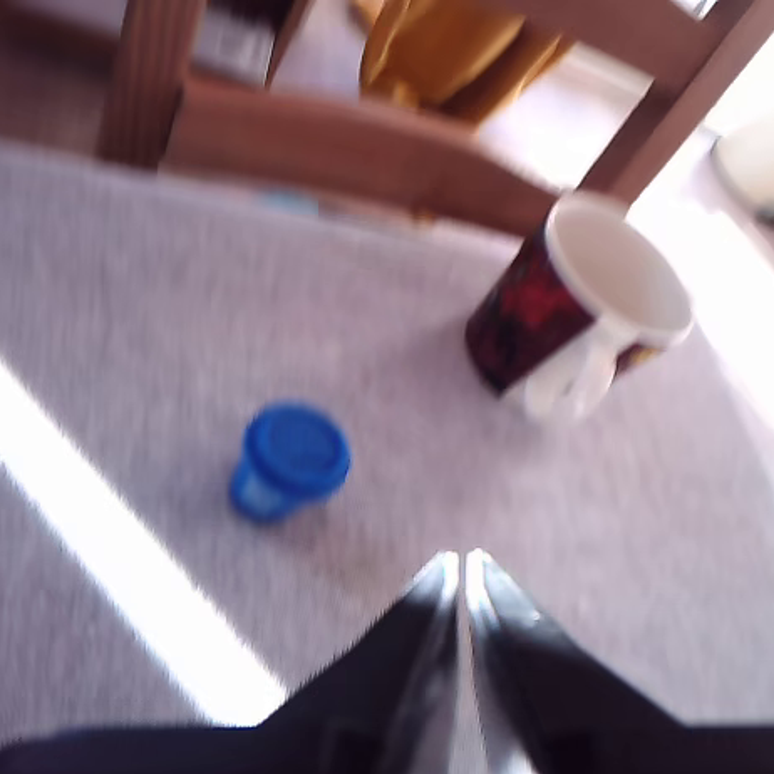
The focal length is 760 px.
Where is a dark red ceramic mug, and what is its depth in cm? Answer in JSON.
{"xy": [587, 302], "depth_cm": 31.6}
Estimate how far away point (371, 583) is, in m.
0.28
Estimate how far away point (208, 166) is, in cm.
41.3
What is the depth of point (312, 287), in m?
0.34
